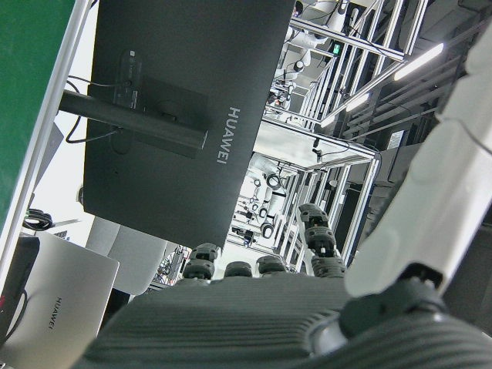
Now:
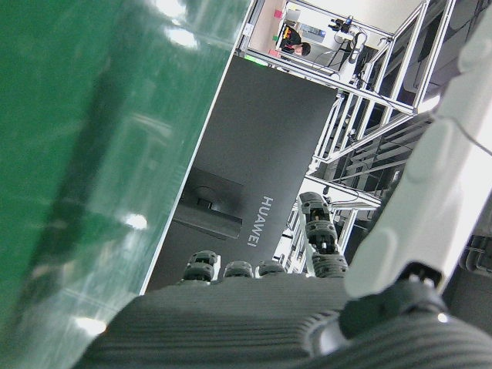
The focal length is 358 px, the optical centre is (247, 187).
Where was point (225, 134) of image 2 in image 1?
[185, 40]
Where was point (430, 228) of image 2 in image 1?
moved
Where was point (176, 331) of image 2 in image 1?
on the gripper
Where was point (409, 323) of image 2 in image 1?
on the gripper
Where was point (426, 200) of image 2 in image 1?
moved
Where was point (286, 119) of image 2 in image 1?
[248, 18]
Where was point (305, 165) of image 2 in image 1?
[271, 69]
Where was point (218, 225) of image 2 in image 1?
[181, 134]
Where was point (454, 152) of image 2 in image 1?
moved
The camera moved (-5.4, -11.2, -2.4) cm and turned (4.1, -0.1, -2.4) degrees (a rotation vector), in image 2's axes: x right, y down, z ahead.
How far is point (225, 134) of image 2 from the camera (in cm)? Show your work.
In image 1: (185, 40)
Lens distortion: small
Without the rotation = (185, 40) rotated by (-4.1, 0.1, 2.4) degrees = (193, 67)
Parallax in y = 67 − 134 = -67 px
Pixels from centre = 67 − 187 = -120 px
Depth = (focal length × move down − pixels from centre × move ahead) ÷ parallax = (358 × (-11.2) − (-120) × (-2.4)) ÷ (-67) = (-4009.6 − 288) ÷ (-67) = -4297.6 ÷ (-67) = 64.1 cm
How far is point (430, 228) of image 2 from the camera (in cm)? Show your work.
In image 1: it moved, so can't triangulate
Estimated depth ≈ 6.9 cm
